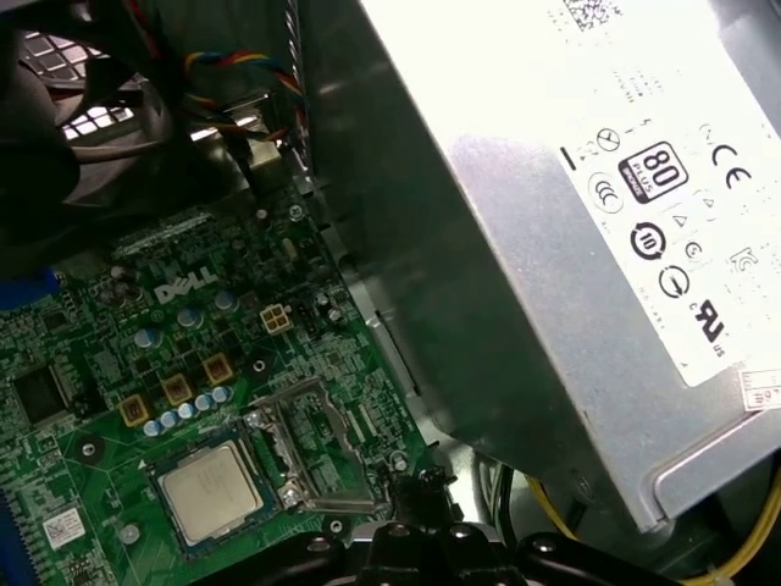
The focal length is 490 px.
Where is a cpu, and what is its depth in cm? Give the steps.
Position in the image: (209, 490)
Endpoints: (171, 511), (250, 474)
Size in pixels = √((250 - 171)² + (511 - 474)²) = 87 px
Physical size ≈ 3.3 cm
Depth = focal length · physical size / size in pixels = 490 · 3.3 / 87 = 18.6 cm
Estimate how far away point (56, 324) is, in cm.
20.2
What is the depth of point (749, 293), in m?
0.085
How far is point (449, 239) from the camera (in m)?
0.098
